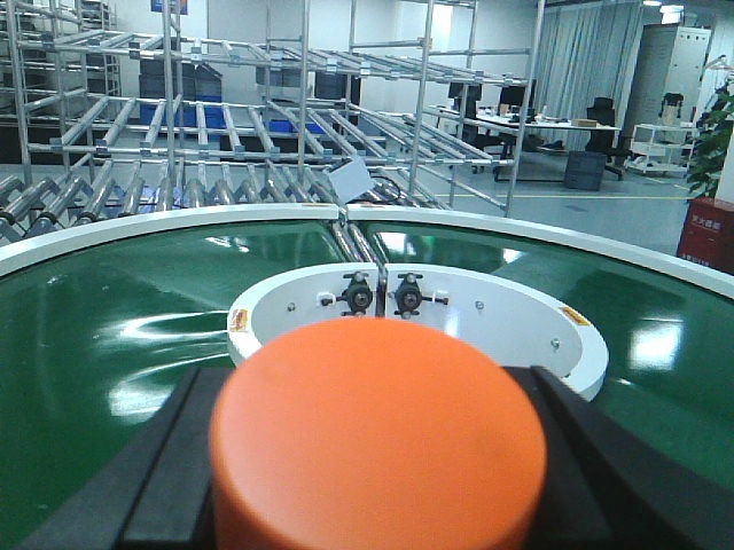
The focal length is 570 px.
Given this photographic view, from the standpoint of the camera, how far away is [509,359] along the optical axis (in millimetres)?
1129

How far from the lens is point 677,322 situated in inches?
44.00

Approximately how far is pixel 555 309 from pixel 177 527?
1037 mm

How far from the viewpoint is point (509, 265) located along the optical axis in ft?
4.523

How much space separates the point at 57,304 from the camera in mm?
995

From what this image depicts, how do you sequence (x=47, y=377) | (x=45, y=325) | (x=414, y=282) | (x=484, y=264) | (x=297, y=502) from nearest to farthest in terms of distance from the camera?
(x=297, y=502)
(x=47, y=377)
(x=45, y=325)
(x=414, y=282)
(x=484, y=264)

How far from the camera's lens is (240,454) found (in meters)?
0.077

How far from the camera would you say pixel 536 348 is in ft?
3.526

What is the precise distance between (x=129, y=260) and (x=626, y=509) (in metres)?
1.269

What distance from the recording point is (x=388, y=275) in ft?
3.895

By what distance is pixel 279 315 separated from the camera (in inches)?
41.61

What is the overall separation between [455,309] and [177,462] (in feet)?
3.715

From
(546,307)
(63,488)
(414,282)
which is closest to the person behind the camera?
(63,488)

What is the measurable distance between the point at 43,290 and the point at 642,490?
1.157m

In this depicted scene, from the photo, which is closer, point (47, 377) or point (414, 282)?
point (47, 377)

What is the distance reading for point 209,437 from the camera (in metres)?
0.095

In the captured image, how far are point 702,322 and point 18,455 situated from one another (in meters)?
1.164

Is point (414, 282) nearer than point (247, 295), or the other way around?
point (247, 295)

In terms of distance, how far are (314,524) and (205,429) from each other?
3.5cm

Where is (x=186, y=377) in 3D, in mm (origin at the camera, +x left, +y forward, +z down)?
(36, 114, 24)

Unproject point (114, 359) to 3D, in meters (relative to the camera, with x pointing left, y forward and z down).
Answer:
(0.371, 0.836, 0.151)

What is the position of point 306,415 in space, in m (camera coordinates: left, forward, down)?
(0.009, 0.084, 0.024)

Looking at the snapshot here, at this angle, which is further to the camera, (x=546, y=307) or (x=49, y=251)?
(x=49, y=251)
